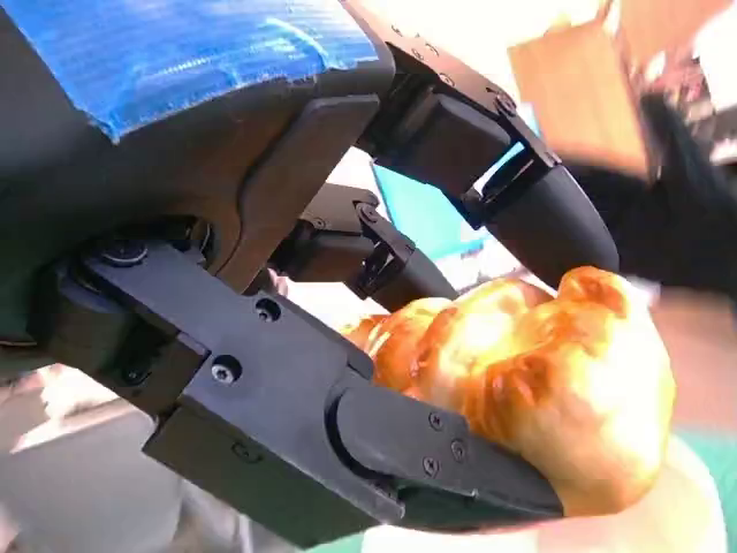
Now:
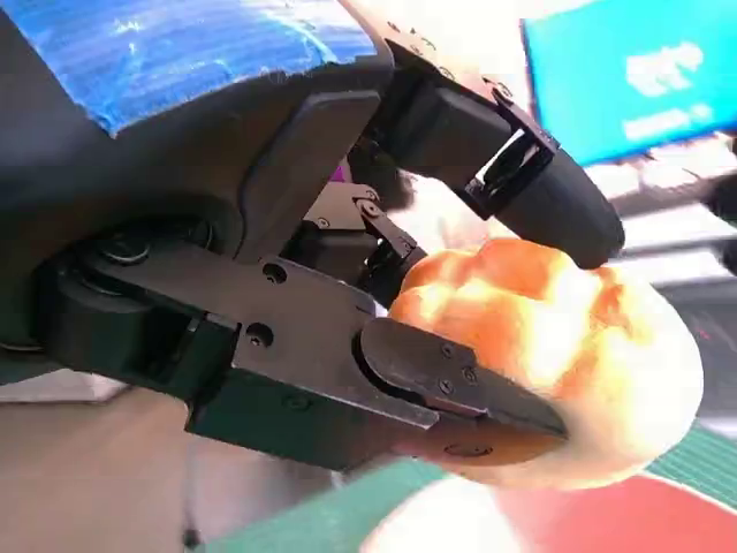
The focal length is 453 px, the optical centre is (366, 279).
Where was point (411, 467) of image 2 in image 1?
hidden
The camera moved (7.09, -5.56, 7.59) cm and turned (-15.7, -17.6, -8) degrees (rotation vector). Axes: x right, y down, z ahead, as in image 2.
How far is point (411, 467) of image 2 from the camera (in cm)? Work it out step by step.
In image 1: hidden, so can't triangulate
Depth ≈ 43.3 cm
